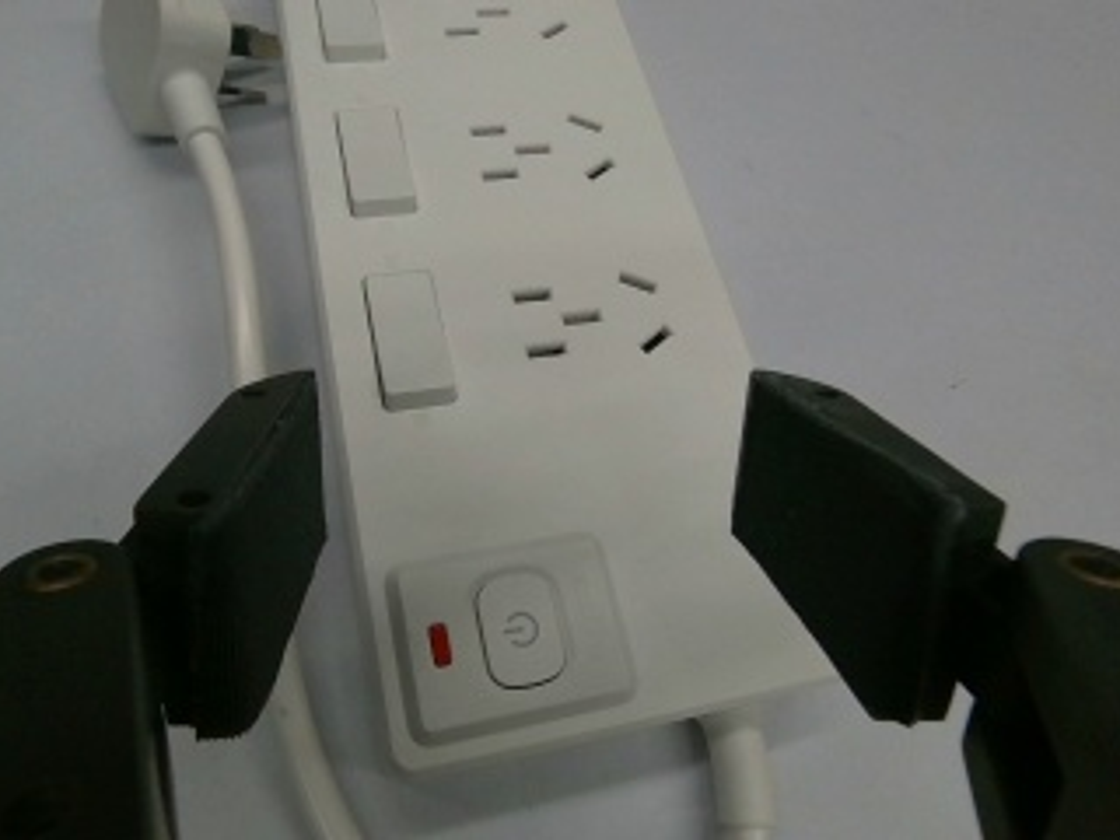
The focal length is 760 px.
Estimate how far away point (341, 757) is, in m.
0.140
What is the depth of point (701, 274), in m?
0.161
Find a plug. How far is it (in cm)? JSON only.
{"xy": [162, 68], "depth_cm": 16.5}
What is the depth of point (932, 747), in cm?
15.3
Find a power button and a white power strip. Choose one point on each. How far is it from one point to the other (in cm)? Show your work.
Power button: at (523, 631), depth ≈ 12.5 cm
White power strip: at (537, 376), depth ≈ 14.7 cm
Offset in the image plane ≈ 4.4 cm
Depth offset = 14.7 - 12.5 = 2.2 cm
Total distance = sqrt(offset in the image plane^2 + depth offset^2) = sqrt(4.4^2 + 2.2^2) = 4.9 cm
